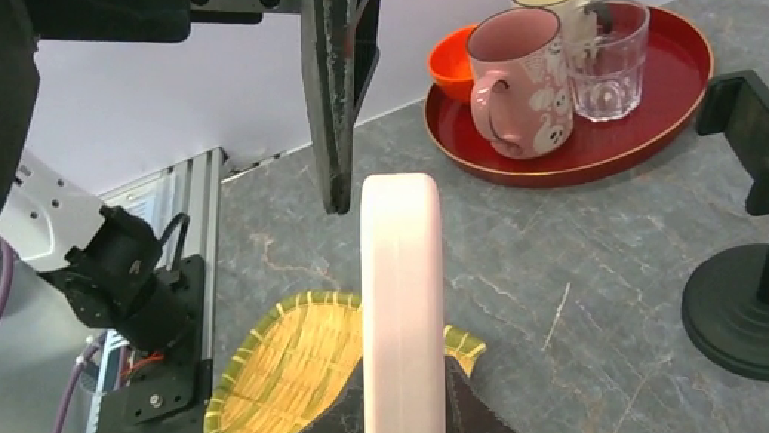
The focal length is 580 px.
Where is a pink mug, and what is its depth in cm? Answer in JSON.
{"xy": [520, 100], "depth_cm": 52.1}
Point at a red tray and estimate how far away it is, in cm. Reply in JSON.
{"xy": [603, 149], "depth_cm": 56.5}
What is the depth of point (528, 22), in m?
0.525
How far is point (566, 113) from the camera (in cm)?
55.8
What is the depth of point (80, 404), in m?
0.570
